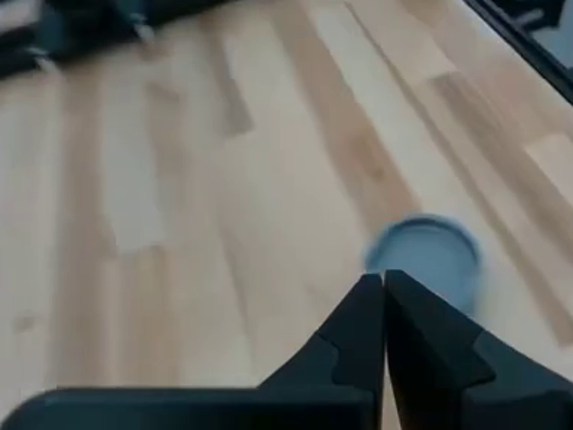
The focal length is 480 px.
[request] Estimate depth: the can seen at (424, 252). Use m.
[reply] 0.27 m
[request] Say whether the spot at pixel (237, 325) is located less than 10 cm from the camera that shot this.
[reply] No
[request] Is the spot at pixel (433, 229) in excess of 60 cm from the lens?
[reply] No
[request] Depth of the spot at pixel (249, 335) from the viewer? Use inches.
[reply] 12 in
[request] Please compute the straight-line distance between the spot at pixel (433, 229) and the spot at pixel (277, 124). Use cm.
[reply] 18 cm
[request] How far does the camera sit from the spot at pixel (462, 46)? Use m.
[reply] 0.41 m
